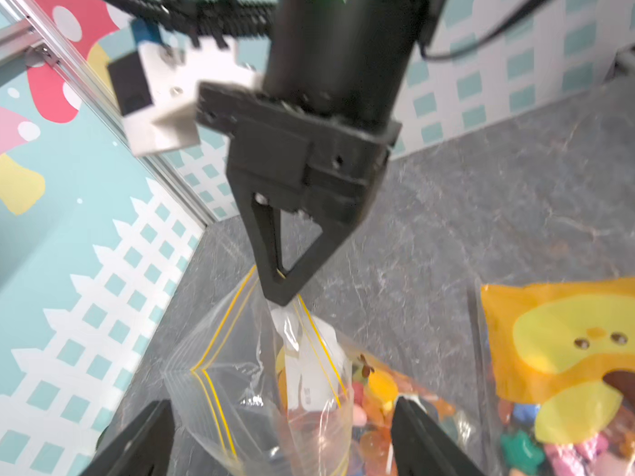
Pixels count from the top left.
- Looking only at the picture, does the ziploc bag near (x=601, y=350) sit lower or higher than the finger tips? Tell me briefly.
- In the picture, the ziploc bag near (x=601, y=350) appears higher than the finger tips.
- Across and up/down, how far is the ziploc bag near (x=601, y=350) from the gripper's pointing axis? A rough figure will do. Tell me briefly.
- Go 0.21 metres to the right and 0.06 metres down.
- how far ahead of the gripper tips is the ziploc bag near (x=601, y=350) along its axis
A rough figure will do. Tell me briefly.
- About 0.09 metres, forward only.
